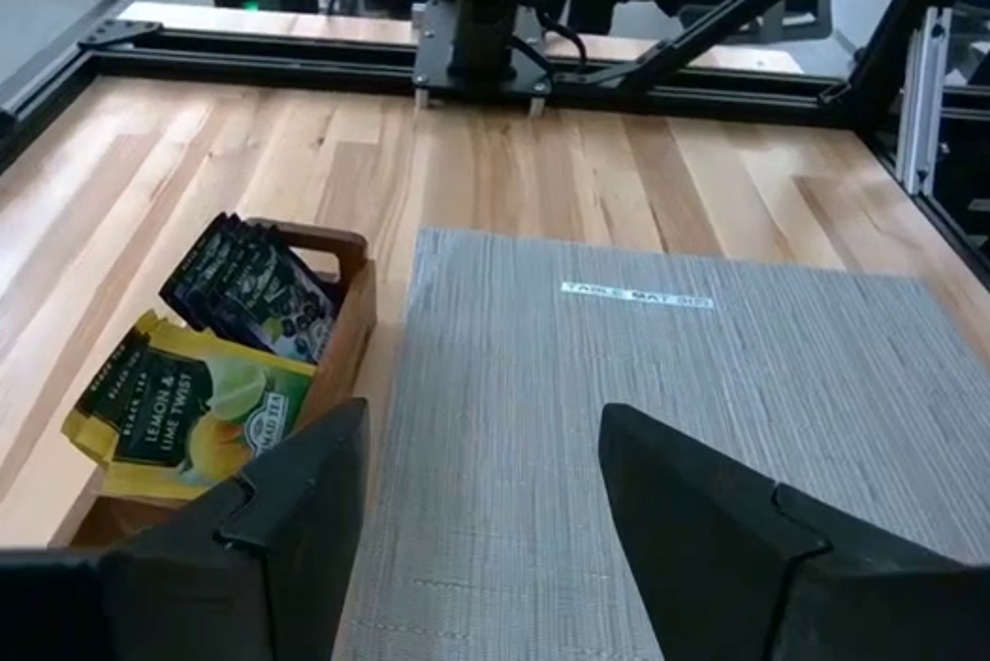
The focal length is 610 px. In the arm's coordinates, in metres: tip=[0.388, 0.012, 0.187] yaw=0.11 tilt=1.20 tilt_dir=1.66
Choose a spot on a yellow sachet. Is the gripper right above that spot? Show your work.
Yellow sachet: pixel (185, 402)
Spot straight below the gripper: below the picture
Offset right in the picture ≈ -0.110 m
Offset up in the picture ≈ 0.094 m
Picture right, in the arm's axes = (cos(yaw), sin(yaw)) = (cos(0.11), sin(0.11)) = (0.994, 0.110)
Picture up, in the arm's axes = (-sin(yaw), cos(yaw)) = (-0.110, 0.994)
Move = offset right × picture right + offset up × picture up = -0.110 × (0.994, 0.110) + 0.094 × (-0.110, 0.994) = (-0.120, 0.081) m
Target = tip + move = (0.388, 0.012) + (-0.120, 0.081) = (0.268, 0.093) m
Length of the move = √((-0.120)² + 0.081²) = 0.145 m
Lined up (within 0.02 m)? 0.145 ≥ 0.02, so no
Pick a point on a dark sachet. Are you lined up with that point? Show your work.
Dark sachet: pixel (247, 281)
Spot straight below the gripper: below the picture
Offset right in the picture ≈ -0.104 m
Offset up in the picture ≈ 0.175 m
Picture right, in the arm's axes = (cos(yaw), sin(yaw)) = (cos(0.11), sin(0.11)) = (0.994, 0.110)
Picture up, in the arm's axes = (-sin(yaw), cos(yaw)) = (-0.110, 0.994)
Move = offset right × picture right + offset up × picture up = -0.104 × (0.994, 0.110) + 0.175 × (-0.110, 0.994) = (-0.123, 0.163) m
Target = tip + move = (0.388, 0.012) + (-0.123, 0.163) = (0.265, 0.175) m
Length of the move = √((-0.123)² + 0.163²) = 0.204 m
Lined up (within 0.02 m)? 0.204 ≥ 0.02, so no
